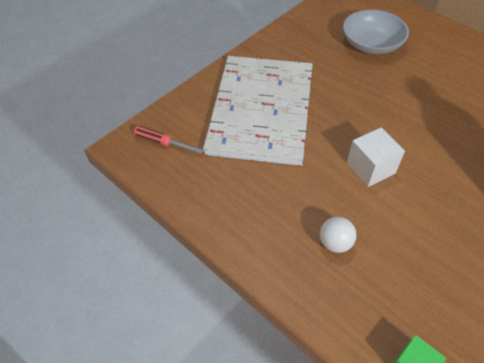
<question>How far off is the bowl at [375, 31] from whoever took this picture (metres)? Reply in plain English.</question>
<answer>That's 0.755 metres.</answer>
<question>Need depth of the book at [261, 111] from the camera. Report lengths in metres. Reply in plain English.</question>
<answer>Looks like 0.639 metres.</answer>
<question>How far off is the spot at pixel [213, 48] from whoever took this picture (metres)? Reply in plain English.</question>
<answer>About 2.045 metres.</answer>
<question>Work out how far the spot at pixel [372, 60] is from the camera's viewpoint. Report lengths in metres. Reply in plain English.</question>
<answer>Maybe 0.719 metres.</answer>
<question>In this picture, how far from the camera is the screwdriver at [160, 138] (metres)? Reply in plain English.</question>
<answer>About 0.609 metres.</answer>
<question>Which of the spot at pixel [141, 40] and the spot at pixel [167, 333] is at the front, depth-wise? Reply in plain English.</question>
<answer>Looks like the spot at pixel [167, 333].</answer>
